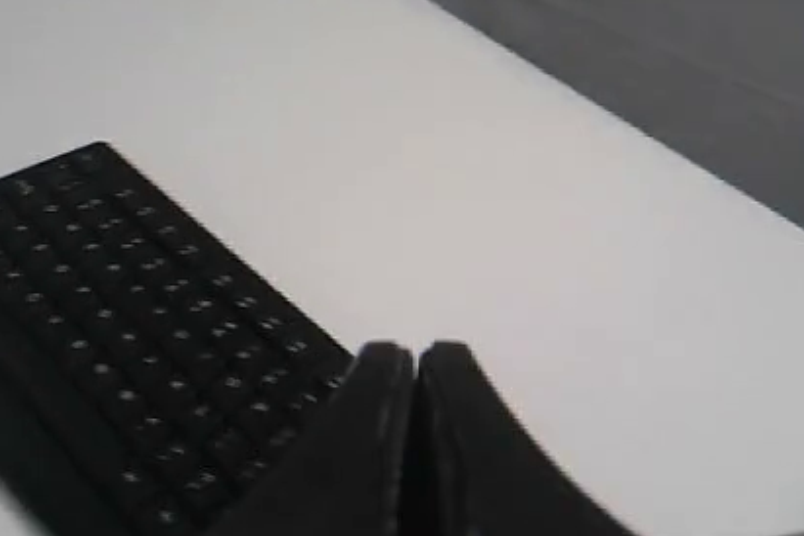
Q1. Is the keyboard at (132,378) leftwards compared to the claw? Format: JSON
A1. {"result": true}

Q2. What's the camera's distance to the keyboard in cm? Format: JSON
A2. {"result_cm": 42.6}

